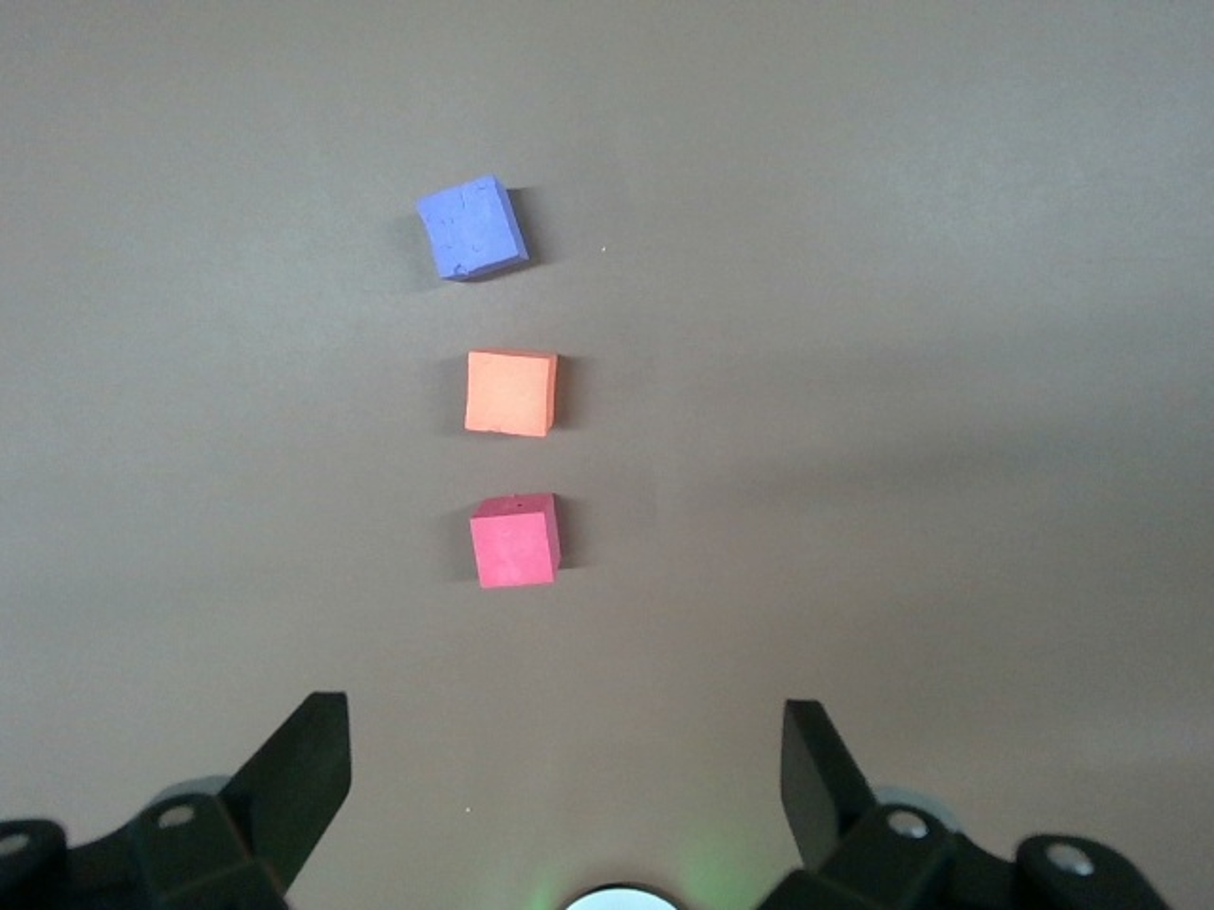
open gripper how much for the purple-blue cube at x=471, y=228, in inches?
Something like 2.6 in.
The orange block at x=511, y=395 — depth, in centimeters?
Around 55.9 cm.
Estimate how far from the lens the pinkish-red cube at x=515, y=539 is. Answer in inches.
Depth: 22.9 in.
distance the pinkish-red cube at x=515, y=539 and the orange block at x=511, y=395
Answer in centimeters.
approx 11.4 cm
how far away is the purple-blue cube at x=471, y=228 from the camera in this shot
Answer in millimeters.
533 mm.
